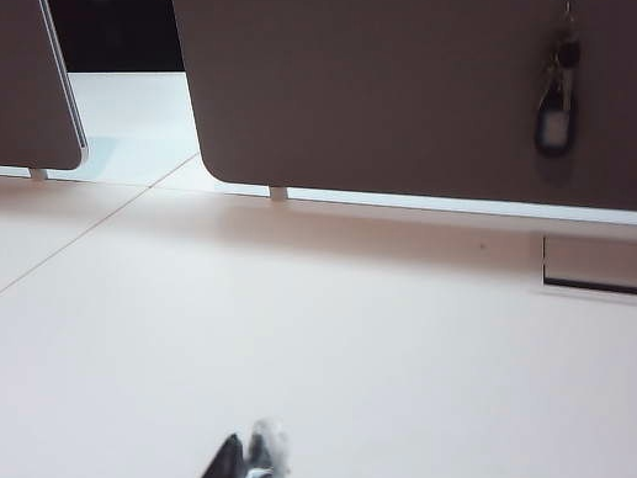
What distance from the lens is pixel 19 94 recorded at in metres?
0.77

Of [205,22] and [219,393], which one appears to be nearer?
[219,393]

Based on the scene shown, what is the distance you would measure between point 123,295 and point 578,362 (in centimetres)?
40.6

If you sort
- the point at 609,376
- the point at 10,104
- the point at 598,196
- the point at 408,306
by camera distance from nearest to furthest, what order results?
the point at 609,376
the point at 408,306
the point at 598,196
the point at 10,104

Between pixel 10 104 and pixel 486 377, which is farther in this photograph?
pixel 10 104

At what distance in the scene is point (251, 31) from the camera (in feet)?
2.00

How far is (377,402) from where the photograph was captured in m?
0.41

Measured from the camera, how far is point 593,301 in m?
0.49

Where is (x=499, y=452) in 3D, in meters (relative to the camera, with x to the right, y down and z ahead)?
(0.114, 0.134, 0.362)

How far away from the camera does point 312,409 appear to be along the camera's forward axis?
403 mm

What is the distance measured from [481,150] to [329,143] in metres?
0.17

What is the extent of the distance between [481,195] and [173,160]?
1.613 ft

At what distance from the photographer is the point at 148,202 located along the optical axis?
0.75 m

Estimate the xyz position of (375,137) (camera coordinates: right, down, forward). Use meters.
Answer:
(0.063, -0.114, 0.626)

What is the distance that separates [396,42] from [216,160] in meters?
0.27

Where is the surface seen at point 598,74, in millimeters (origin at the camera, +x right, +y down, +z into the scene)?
(260, -153, 529)

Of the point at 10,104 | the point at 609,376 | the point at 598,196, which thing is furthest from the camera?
the point at 10,104

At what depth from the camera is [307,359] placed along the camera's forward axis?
450 mm

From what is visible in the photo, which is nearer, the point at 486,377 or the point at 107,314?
the point at 486,377

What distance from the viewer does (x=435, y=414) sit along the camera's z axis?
393 mm

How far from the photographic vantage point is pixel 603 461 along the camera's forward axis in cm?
35.2

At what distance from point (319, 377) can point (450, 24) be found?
35.9 centimetres

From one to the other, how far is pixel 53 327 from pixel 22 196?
366 millimetres
